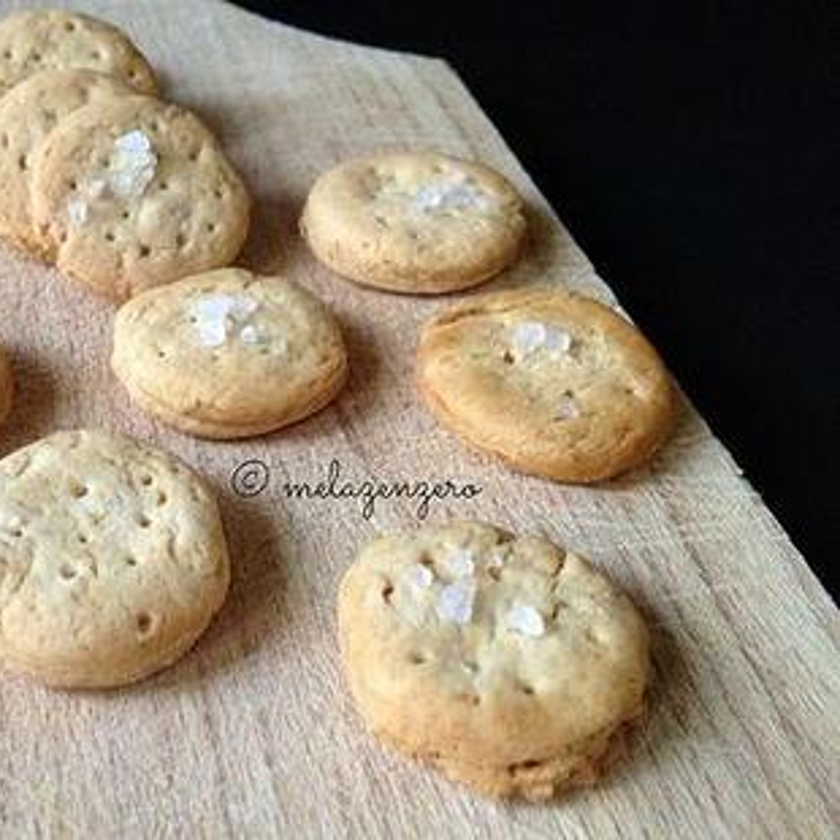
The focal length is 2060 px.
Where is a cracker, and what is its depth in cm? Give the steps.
Pixel: (494, 657)
Edges: (342, 583), (632, 724)
Apparent size = sqrt((632 - 342)^2 + (724 - 583)^2) = 322 px
True size: about 4.8 cm
Distance = focal length * true size / apparent size = 2060 * 4.8 / 322 = 30.7 cm
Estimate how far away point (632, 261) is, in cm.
42.5
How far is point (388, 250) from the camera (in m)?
0.373
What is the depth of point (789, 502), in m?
0.375
